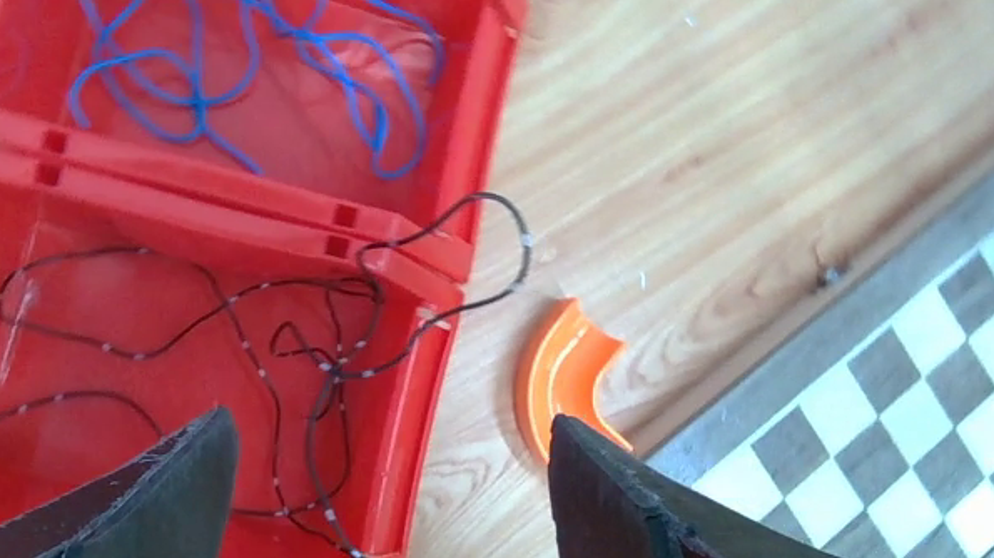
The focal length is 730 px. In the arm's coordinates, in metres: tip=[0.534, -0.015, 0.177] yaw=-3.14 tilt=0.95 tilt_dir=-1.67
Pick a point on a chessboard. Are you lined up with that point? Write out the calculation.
Chessboard: at (891, 441)
Spot straight below the gripper: (338, 405)
Offset right in the image ≈ 0.256 m
Offset up in the image ≈ -0.015 m
Image right, in the arm's axes = (cos(yaw), sin(yaw)) = (cos(-3.14), sin(-3.14)) = (-1.000, -0.002)
Image up, in the arm's axes = (-sin(yaw), cos(yaw)) = (0.002, -1.000)
Move = offset right · image right + offset up · image up = 0.256 · (-1.000, -0.002) + (-0.015) · (0.002, -1.000) = (-0.256, 0.014) m
Goal = tip + move = (0.534, -0.015) + (-0.256, 0.014) = (0.278, -0.001) m
Distance to move = √((-0.256)² + 0.014²) = 0.256 m
Lined up (within 0.02 m)? 0.256 ≥ 0.02, so no
